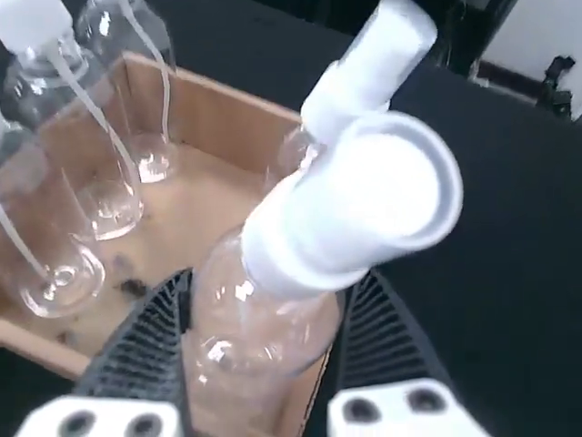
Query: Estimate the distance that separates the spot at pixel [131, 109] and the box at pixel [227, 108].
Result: 5.8 centimeters
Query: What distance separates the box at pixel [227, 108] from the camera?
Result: 22.5 centimeters
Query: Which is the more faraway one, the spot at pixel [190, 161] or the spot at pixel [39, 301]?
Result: the spot at pixel [190, 161]
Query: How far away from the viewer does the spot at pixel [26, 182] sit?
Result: 13.6 centimeters
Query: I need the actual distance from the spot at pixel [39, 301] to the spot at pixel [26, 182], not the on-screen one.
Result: 8.3 centimeters
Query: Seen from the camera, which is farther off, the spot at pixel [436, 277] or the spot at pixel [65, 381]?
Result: the spot at pixel [436, 277]
